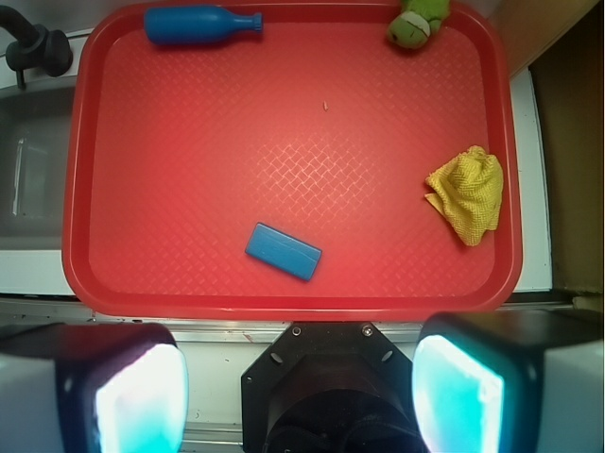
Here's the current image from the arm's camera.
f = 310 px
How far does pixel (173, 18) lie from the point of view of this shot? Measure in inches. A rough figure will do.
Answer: The camera is 12 inches from pixel (173, 18).
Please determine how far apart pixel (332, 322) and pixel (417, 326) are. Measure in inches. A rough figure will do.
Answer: 3 inches or so.
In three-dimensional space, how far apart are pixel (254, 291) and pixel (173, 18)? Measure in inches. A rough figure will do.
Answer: Roughly 12 inches in a straight line.
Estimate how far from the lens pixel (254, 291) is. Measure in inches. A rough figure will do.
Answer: Looks like 12 inches.
